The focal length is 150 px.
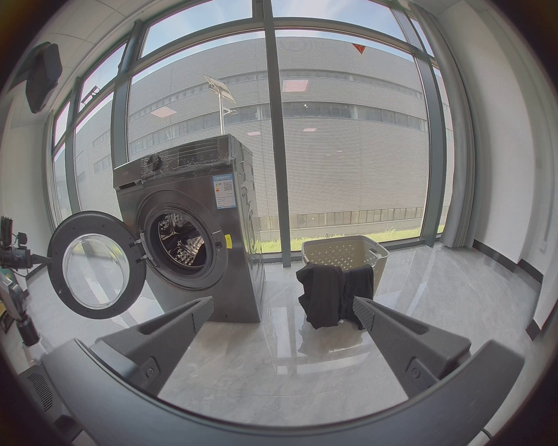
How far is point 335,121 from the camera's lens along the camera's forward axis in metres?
0.91

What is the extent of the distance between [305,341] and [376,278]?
433 mm

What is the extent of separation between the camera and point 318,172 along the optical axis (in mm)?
1040

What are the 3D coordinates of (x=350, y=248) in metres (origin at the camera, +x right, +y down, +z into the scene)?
(0.404, 0.147, 0.803)

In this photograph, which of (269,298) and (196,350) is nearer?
(196,350)

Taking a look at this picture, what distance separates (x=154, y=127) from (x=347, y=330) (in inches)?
76.78

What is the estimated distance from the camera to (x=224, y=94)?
82.1 centimetres

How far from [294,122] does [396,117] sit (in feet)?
2.86

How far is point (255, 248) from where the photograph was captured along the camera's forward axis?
28.12 inches

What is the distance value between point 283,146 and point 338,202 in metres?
0.59

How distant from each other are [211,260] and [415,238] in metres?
1.82

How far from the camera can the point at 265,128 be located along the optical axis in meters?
0.96

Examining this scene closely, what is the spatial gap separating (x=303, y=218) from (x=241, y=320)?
0.82 meters

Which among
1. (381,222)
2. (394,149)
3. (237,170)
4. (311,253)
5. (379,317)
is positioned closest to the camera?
(379,317)

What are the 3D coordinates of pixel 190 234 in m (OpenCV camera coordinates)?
(-0.537, 0.070, 0.836)

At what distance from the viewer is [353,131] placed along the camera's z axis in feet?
3.07

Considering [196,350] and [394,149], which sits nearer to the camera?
[196,350]

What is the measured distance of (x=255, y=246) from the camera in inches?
28.95

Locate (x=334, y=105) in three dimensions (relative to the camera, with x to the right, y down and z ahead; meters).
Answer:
(0.390, -0.832, 0.869)

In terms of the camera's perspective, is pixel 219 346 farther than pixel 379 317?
Yes

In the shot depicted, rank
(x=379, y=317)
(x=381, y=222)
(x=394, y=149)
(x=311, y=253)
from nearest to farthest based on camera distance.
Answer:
1. (x=379, y=317)
2. (x=311, y=253)
3. (x=394, y=149)
4. (x=381, y=222)

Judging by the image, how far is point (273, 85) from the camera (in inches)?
30.01

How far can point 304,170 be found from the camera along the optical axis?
3.390ft
